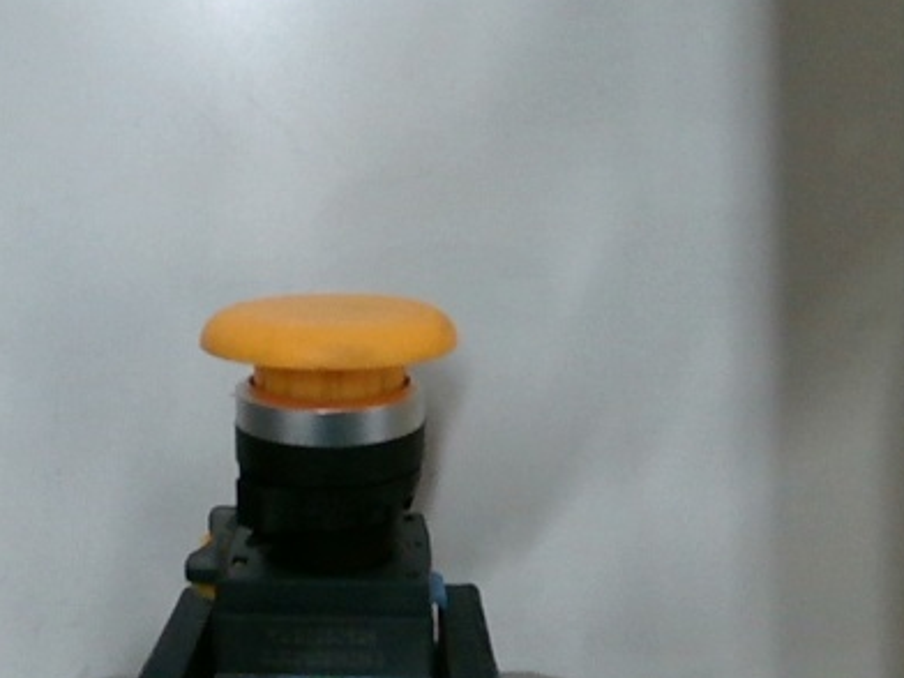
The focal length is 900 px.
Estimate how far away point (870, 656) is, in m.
0.23
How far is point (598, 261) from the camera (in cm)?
21.7
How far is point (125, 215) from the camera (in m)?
0.22
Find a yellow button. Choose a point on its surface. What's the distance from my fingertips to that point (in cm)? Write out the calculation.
Where the fingertips would meet: at (329, 630), depth ≈ 16.4 cm
Yellow button: at (324, 349), depth ≈ 15.0 cm
Forward = object depth - fingertip depth = 15.0 - 16.4 = -1.4 cm
Right of the fingertips ≈ 0.0 cm
Down from the fingertips ≈ -5.2 cm
Distance = √(forward² + right² + down²) = √((-1.4)² + 0.0² + (-5.2)²) = 5.4 cm
